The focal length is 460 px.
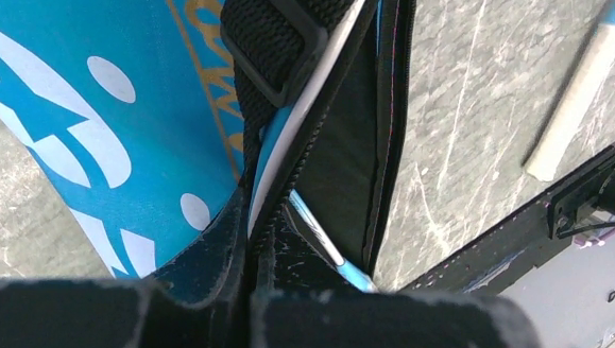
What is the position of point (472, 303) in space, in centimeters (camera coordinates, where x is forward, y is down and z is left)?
(3.5, 1.0, -1.2)

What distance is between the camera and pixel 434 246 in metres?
0.492

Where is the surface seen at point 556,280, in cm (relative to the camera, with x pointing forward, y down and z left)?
(68.4, 15.2, -35.5)

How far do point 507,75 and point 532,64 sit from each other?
0.033 metres

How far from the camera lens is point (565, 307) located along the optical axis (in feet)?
2.459

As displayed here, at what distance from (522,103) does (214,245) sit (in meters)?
0.432

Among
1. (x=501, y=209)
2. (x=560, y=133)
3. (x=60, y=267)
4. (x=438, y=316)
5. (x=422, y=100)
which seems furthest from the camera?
(x=501, y=209)

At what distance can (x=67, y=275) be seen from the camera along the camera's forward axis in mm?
294

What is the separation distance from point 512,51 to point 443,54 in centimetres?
8.4

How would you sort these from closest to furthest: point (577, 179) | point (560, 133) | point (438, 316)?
point (438, 316), point (560, 133), point (577, 179)

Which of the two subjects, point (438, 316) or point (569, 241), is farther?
point (569, 241)

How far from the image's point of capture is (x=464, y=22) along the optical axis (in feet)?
1.202

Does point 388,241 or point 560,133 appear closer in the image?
point 388,241

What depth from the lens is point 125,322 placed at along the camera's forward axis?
0.107 ft

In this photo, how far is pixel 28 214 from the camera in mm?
263

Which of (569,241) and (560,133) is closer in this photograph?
(560,133)

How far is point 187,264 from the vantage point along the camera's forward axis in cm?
8.6

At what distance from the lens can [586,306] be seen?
0.797 metres

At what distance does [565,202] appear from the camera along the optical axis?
0.573 m

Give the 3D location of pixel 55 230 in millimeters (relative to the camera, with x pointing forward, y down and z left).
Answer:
(276, 35, 156)

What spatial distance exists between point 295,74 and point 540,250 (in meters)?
0.607

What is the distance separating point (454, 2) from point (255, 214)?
30.5cm

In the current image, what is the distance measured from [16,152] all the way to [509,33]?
0.385m
